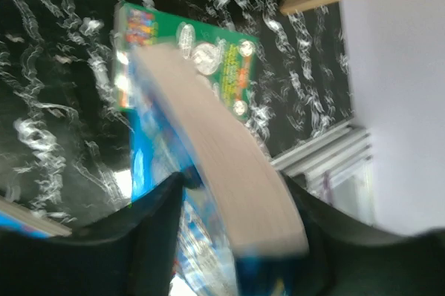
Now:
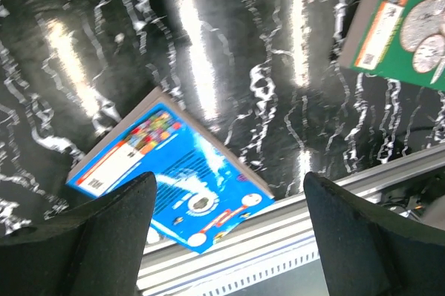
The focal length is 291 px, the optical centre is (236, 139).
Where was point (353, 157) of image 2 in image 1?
hidden
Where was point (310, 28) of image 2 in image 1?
[75, 83]
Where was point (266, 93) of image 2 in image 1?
[45, 144]
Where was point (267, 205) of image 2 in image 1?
hidden
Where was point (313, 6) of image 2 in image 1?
[69, 65]
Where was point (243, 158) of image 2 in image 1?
[41, 212]
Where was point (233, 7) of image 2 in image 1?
out of view
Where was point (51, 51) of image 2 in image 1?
out of view
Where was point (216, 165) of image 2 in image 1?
out of view
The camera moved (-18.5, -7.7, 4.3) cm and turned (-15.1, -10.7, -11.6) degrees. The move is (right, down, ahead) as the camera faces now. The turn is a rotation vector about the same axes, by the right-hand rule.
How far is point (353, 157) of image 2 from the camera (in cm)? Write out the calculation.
Match in image 1: hidden, so can't triangulate
Depth ≈ 42.1 cm
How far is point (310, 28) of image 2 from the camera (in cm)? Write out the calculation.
Match in image 1: (75, 83)
Lens distortion: small
With the camera's turn undone = (75, 83) rotated by (15.1, 10.7, 11.6) degrees = (150, -22)
Disparity in x = 150 - 310 = -160 px
Pixels from centre = 150 - 236 = -86 px
Depth = (focal length × move right - pixels from centre × move ahead) / disparity = (291 × (-18.5) - (-86) × 4.3) / (-160) = (-5383.5 - (-369.8)) / (-160) = -5013.7 / (-160) = 31.3 cm
